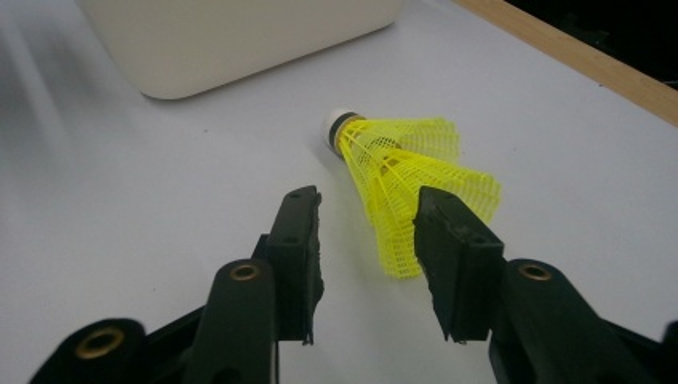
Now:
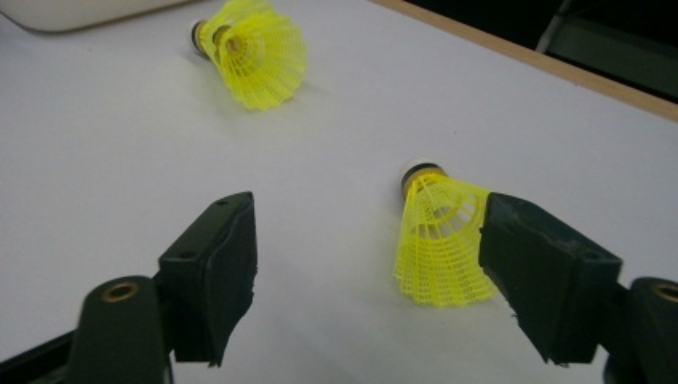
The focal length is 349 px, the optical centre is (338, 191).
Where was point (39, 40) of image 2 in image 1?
[154, 112]
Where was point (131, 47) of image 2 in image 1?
[254, 129]
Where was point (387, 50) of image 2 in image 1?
[587, 159]
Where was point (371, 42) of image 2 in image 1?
[562, 140]
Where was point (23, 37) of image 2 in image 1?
[139, 106]
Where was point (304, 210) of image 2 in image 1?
out of view
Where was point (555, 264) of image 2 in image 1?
on the gripper
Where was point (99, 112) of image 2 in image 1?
[211, 256]
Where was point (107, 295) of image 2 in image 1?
on the gripper
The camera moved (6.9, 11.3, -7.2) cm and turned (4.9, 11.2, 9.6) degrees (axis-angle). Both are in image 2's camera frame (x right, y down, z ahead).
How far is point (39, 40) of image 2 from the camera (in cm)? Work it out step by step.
Match in image 1: (154, 112)
Lens distortion: small
Without the rotation = (154, 112) rotated by (-4.9, -11.2, -9.6) degrees = (49, 176)
Parallax in y = 176 − 40 = 136 px
Pixels from centre = 176 − 191 = -15 px
Depth = (focal length × move down − pixels from centre × move ahead) ÷ parallax = (349 × 11.3 − (-15) × (-7.2)) ÷ 136 = (3943.7 − 108) ÷ 136 = 3835.7 ÷ 136 = 28.2 cm
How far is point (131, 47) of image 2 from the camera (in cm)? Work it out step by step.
Match in image 1: (254, 129)
Lens distortion: small
Without the rotation = (254, 129) rotated by (-4.9, -11.2, -9.6) degrees = (171, 178)
Parallax in y = 178 − 47 = 131 px
Pixels from centre = 178 − 191 = -13 px
Depth = (focal length × move down − pixels from centre × move ahead) ÷ parallax = (349 × 11.3 − (-13) × (-7.2)) ÷ 131 = (3943.7 − 93.6) ÷ 131 = 3850.1 ÷ 131 = 29.4 cm
